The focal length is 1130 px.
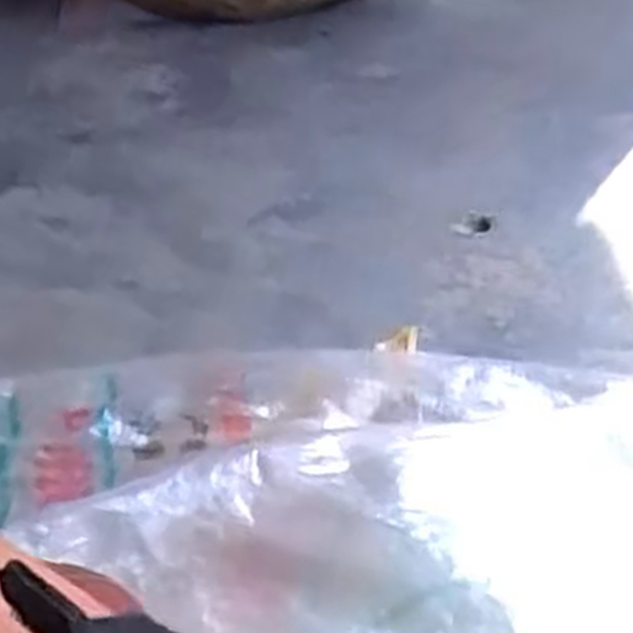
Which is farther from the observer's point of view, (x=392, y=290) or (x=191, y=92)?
(x=191, y=92)

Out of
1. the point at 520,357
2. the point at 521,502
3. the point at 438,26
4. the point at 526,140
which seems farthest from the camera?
the point at 438,26

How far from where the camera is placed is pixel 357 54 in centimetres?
130.6

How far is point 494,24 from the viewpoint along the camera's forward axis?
136.8cm

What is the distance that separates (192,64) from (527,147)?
0.403m

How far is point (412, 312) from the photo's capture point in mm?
1011

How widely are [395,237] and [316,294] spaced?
0.115 metres

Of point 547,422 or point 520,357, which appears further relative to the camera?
point 520,357

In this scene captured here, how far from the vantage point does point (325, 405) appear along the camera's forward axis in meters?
0.878

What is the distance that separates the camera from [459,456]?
0.784 m

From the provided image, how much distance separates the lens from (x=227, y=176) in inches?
45.80

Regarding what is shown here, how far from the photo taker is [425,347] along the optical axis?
0.947 meters

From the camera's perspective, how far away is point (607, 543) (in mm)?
849

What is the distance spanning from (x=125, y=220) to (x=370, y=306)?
0.265 m

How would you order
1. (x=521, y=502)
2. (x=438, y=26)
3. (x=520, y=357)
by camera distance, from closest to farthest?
(x=521, y=502) → (x=520, y=357) → (x=438, y=26)

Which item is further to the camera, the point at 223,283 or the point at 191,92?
the point at 191,92

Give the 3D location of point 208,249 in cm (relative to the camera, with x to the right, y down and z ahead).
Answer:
(-10.3, -6.5, 107.1)

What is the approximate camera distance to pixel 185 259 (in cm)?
106.0

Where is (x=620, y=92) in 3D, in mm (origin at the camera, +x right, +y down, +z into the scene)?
(331, -245, 1229)

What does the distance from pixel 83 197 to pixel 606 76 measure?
0.596m

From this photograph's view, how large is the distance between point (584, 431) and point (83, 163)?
0.628m

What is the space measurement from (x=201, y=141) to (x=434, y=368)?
1.520 ft

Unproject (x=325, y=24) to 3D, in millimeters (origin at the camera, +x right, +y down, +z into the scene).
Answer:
(11, -354, 1345)
